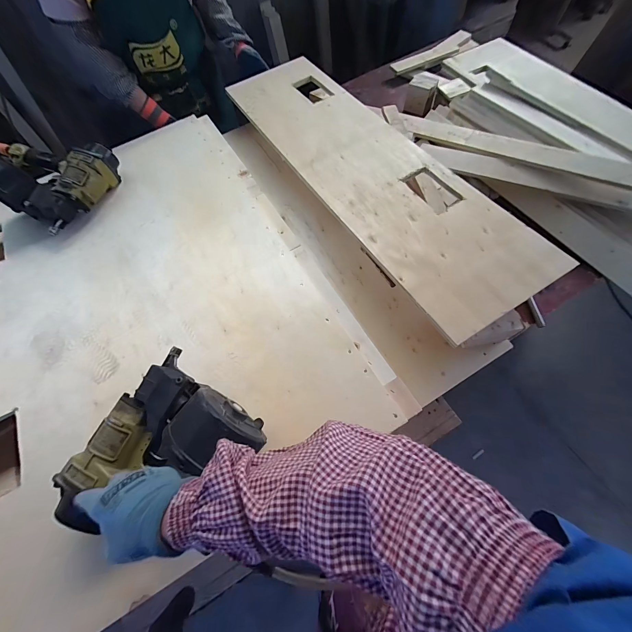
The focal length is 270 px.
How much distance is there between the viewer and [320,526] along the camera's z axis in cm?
19.0

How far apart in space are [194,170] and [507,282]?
0.830 meters

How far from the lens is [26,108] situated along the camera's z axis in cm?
145.9

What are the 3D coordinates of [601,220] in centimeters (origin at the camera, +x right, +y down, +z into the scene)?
(77.0, -25.8, 73.7)

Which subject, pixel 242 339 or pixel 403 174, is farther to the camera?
pixel 403 174

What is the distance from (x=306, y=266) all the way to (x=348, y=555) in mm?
523

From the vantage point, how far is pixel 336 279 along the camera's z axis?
700 mm

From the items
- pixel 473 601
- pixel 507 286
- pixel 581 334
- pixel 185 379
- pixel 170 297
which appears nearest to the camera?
pixel 473 601

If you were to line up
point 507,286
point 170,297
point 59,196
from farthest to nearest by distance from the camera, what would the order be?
1. point 59,196
2. point 170,297
3. point 507,286

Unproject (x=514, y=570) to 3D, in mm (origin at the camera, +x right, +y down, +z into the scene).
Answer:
(99, 127, 137)

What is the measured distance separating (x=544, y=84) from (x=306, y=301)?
1392 millimetres

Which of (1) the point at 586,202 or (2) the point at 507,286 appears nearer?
(2) the point at 507,286

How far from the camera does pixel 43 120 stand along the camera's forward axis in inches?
59.90

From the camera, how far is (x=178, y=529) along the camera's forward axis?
0.234m

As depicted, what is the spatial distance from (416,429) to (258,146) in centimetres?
98.0

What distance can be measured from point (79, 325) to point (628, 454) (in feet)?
6.345

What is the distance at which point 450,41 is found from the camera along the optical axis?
1179mm

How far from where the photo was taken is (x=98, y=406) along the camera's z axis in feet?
1.714

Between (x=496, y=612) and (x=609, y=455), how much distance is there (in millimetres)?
1569

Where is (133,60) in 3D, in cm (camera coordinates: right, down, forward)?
(-56.8, -79.8, 85.3)

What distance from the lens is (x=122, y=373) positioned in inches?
21.54

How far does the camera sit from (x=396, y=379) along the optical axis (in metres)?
0.514
